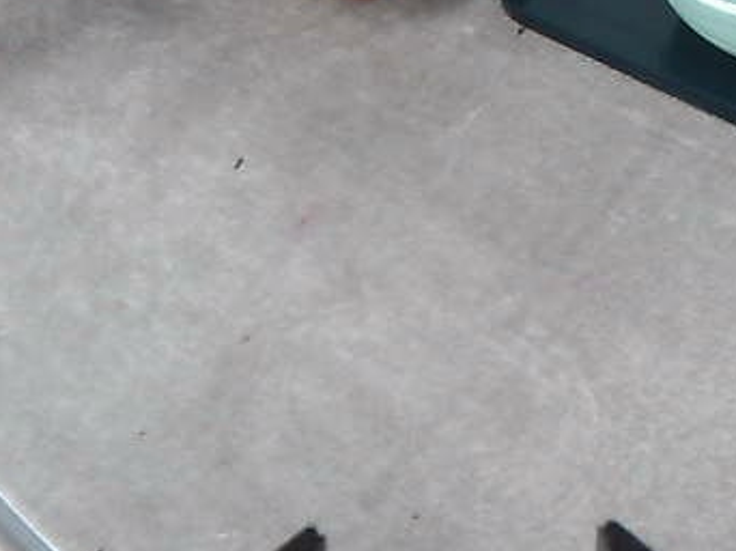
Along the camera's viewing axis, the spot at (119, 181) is 41.3 cm out.
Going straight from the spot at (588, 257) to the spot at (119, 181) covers 20.1 cm.
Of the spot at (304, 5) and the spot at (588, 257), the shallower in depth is the spot at (588, 257).
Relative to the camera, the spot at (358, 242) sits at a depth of 35.7 cm.
